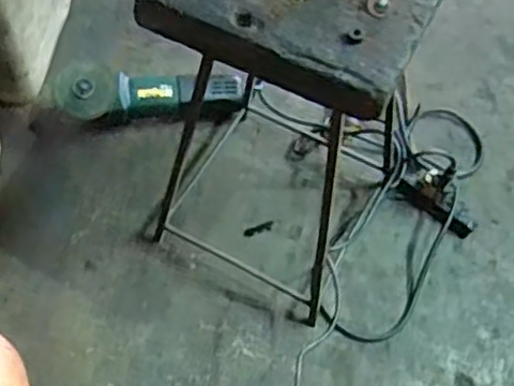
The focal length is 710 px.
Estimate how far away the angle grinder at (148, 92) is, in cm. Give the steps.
Endpoints: (51, 91), (244, 91)
Real size: about 30.0 cm
Size in pixels = 244 - 51 = 193 px
Depth = focal length * real size / size in pixels = 710 * 30.0 / 193 = 110.4 cm
